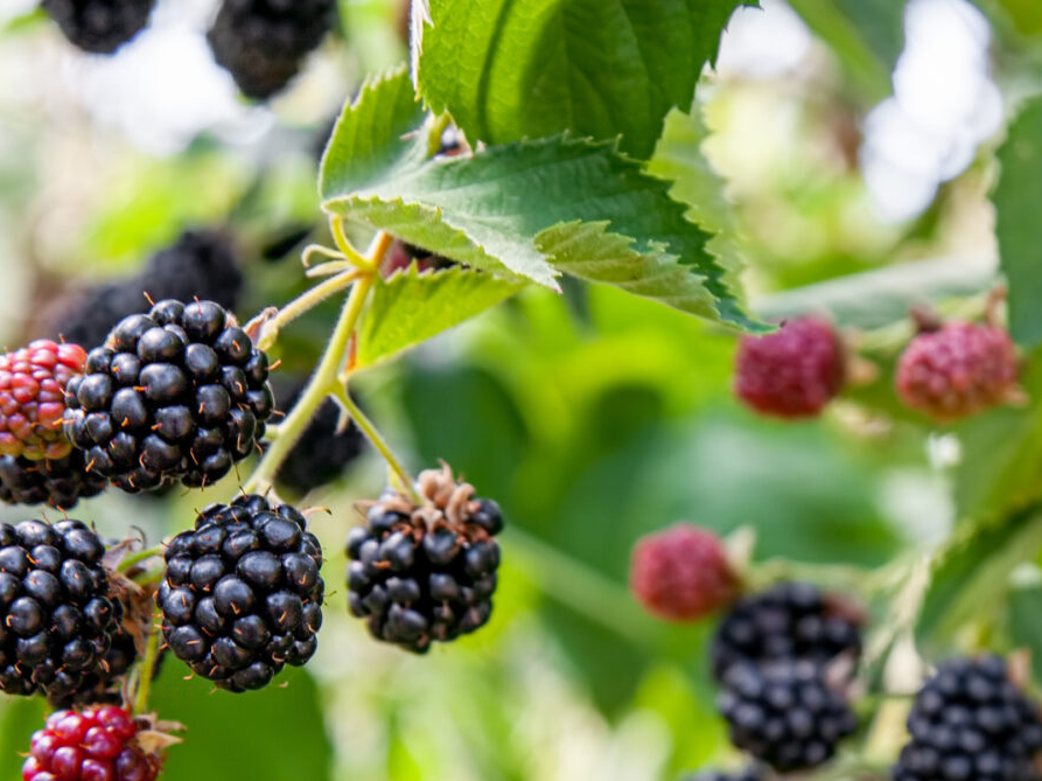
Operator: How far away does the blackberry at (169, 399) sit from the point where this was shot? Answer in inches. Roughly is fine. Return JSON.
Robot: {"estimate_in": 10}
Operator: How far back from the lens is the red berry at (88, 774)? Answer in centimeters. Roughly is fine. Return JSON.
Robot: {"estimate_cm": 28}
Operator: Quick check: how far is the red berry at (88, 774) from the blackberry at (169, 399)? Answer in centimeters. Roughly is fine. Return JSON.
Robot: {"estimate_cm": 4}
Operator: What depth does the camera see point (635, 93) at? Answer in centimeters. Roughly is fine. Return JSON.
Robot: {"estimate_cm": 29}
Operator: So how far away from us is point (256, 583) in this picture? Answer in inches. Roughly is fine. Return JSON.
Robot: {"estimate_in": 10}
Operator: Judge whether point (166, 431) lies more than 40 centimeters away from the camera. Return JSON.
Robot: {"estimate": false}
